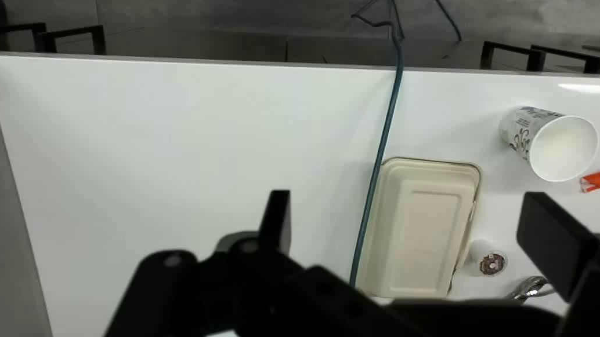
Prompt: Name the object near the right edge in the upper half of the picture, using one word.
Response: Cup

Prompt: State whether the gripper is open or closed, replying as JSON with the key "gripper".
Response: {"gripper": "open"}

Prompt: What's the distance between the upright paper cup seen at (565, 147) and the tan box seen at (425, 237)?
Response: Around 21.2 cm.

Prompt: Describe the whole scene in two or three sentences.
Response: A black gripper reaches in from the bottom of the view over a white table. On the right side of the table are a tan container, a white paper cup with dark print, a small white pod-like item and a shiny metal utensil, while the left side is mostly bare. A dark teal cable runs across the table, and dark furniture parts stand beyond its far edge.

